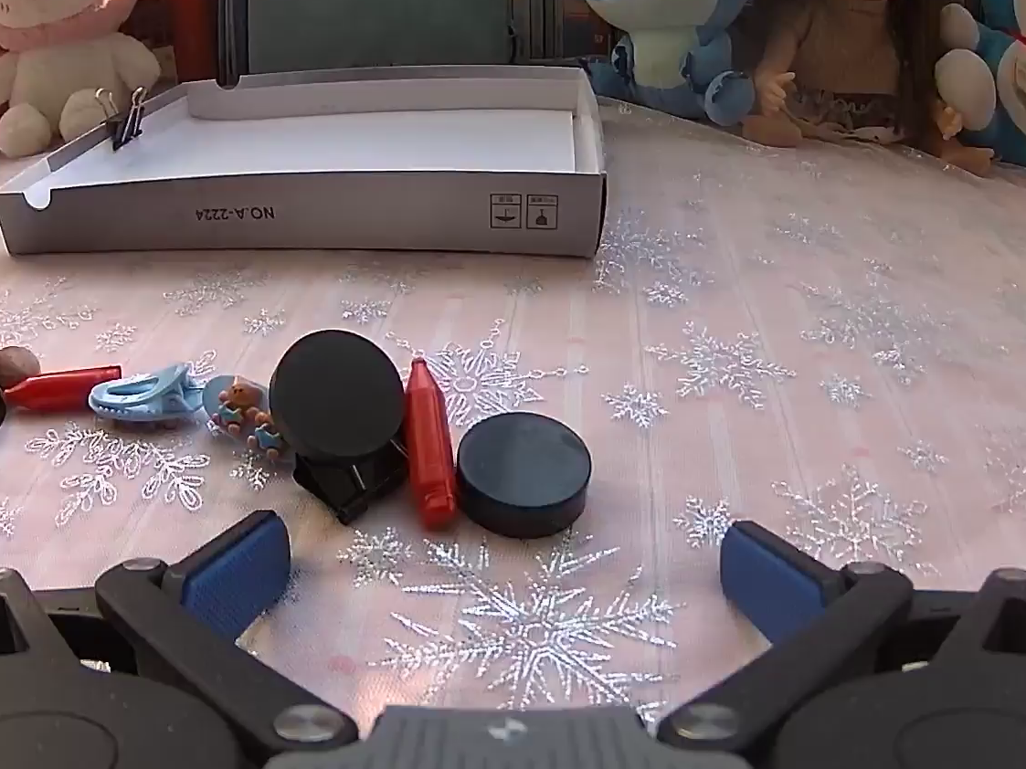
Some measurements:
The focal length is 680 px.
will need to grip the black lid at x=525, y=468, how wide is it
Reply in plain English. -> It's about 3.1 cm across.
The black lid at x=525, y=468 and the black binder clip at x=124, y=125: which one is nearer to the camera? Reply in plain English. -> The black lid, I think.
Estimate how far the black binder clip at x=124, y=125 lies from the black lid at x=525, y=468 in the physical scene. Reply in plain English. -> Looks like 37.4 cm.
